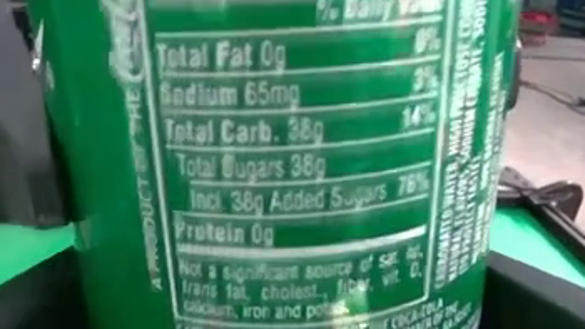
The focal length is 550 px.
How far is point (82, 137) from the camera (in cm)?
6.8
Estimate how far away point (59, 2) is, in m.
0.063
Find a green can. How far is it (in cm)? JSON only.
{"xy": [274, 14], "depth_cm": 5.6}
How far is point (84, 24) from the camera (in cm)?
6.2
